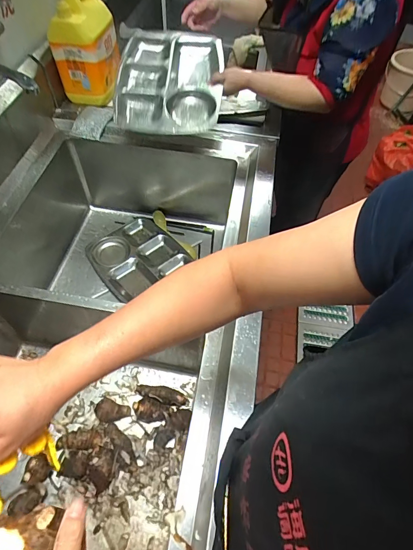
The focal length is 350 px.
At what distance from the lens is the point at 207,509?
0.505 metres

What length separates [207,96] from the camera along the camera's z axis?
824 millimetres

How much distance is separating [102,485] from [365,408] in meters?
0.711

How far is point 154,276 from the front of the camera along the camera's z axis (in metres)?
1.008

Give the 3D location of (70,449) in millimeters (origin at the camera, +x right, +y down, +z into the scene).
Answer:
(-300, 384, 766)

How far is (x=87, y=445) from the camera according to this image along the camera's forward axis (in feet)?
2.530

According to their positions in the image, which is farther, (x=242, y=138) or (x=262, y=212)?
(x=262, y=212)

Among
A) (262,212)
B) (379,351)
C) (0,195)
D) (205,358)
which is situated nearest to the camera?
(379,351)

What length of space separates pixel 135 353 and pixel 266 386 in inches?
15.88

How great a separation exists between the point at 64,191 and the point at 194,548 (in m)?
0.981

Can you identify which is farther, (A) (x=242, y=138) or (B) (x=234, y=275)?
(A) (x=242, y=138)

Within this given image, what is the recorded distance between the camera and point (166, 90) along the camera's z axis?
0.823m

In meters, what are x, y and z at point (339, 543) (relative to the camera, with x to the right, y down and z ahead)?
(0.077, 0.155, 0.204)

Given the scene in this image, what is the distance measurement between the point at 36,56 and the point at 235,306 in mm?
929

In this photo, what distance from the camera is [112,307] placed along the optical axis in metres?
0.676

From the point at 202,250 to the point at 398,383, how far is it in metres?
0.937

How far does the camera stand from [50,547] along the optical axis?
29.9 centimetres

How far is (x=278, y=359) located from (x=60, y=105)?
3.066ft

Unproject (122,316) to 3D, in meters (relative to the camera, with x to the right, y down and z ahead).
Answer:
(-0.085, 0.042, 0.347)

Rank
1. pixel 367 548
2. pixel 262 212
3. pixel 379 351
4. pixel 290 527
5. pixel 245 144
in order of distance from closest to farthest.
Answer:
1. pixel 367 548
2. pixel 379 351
3. pixel 290 527
4. pixel 245 144
5. pixel 262 212

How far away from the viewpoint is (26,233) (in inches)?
38.67

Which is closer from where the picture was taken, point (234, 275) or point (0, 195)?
point (234, 275)

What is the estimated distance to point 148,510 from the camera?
72.6cm
